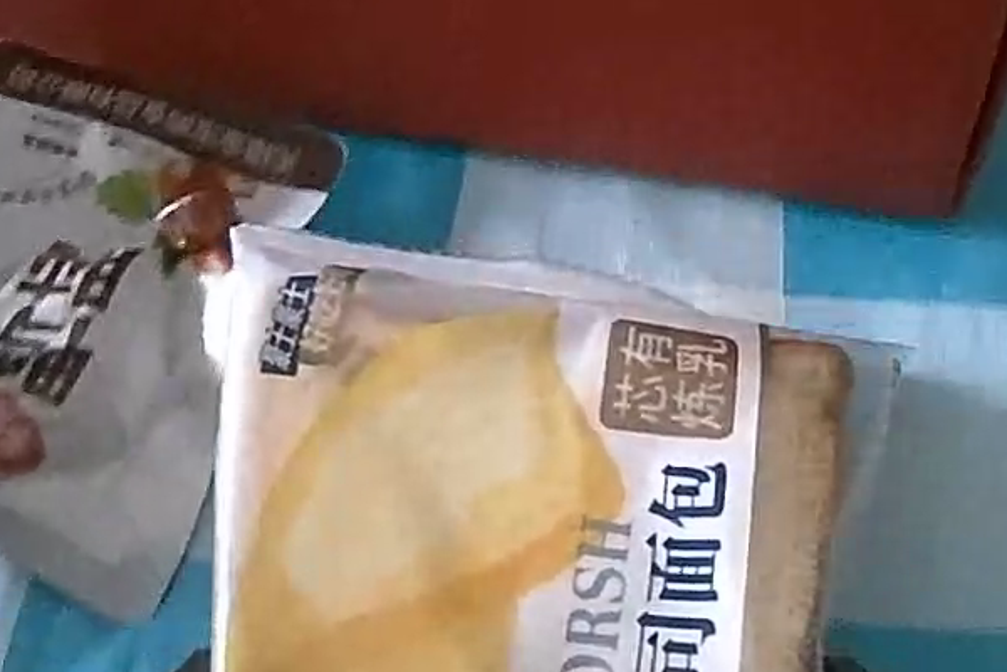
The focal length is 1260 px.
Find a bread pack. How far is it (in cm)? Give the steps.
Pixel: (509, 617)
Opposite edges: (214, 644), (817, 649)
Apparent size = √((817 − 214)² + (649 − 644)²) = 603 px
Physical size ≈ 6.6 cm
Depth = focal length × physical size ÷ apparent size = 1260 × 6.6 ÷ 603 = 13.8 cm
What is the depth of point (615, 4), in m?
0.184
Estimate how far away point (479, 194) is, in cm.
21.5
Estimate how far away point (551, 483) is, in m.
0.141
